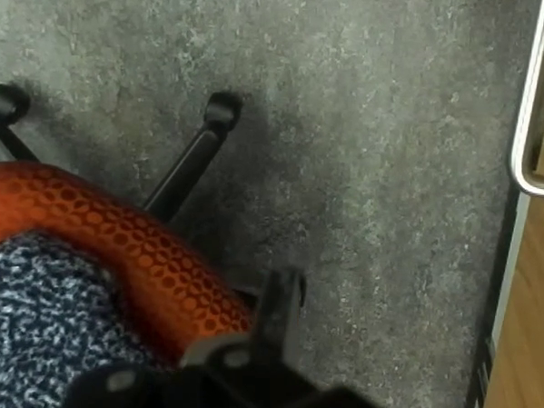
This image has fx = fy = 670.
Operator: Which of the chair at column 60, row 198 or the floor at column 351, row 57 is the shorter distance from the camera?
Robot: chair
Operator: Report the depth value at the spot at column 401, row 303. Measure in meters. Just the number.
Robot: 1.158
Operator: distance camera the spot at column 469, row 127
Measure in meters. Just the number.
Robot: 0.999
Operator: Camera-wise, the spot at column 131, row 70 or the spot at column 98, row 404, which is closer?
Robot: spot at column 98, row 404
